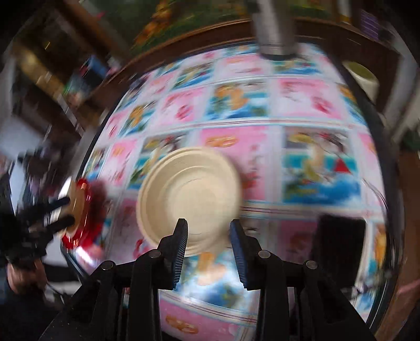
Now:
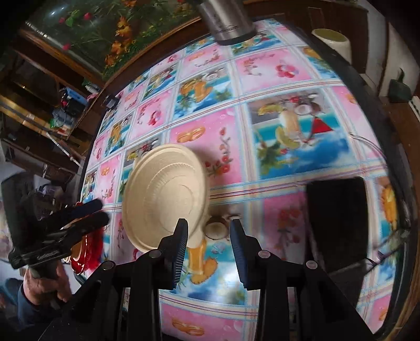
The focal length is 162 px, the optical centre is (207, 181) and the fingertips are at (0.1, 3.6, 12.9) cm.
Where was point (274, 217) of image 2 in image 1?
[287, 238]
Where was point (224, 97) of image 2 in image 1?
[259, 113]
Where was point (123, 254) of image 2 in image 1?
[124, 242]
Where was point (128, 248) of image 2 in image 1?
[132, 237]
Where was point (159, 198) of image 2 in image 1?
[178, 196]
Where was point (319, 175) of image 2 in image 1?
[331, 210]
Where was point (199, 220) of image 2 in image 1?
[220, 228]
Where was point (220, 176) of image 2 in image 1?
[245, 190]
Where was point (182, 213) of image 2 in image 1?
[200, 216]
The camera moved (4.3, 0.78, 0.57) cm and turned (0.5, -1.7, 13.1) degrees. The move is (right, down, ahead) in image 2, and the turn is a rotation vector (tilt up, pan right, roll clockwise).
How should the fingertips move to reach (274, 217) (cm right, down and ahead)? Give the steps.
Match in image 1: (287, 238)
Lens distortion: too large to triangulate
Depth ≈ 16.2 cm
Right of the camera ≈ 7.2 cm
Down from the camera ≈ 4.0 cm
Offset = (right, down, depth) - fingertips = (7.2, 4.0, 16.2) - (0.1, 3.6, 12.9) = (7.1, 0.4, 3.3) cm
If I closed now, would that point be between the fingertips? no
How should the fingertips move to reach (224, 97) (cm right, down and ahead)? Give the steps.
Match in image 1: (259, 113)
Lens distortion: too large to triangulate
Depth ≈ 25.2 cm
Right of the camera ≈ 2.8 cm
Down from the camera ≈ -14.5 cm
Offset = (right, down, depth) - fingertips = (2.8, -14.5, 25.2) - (0.1, 3.6, 12.9) = (2.7, -18.1, 12.3) cm
If I closed now, would that point be between the fingertips? no
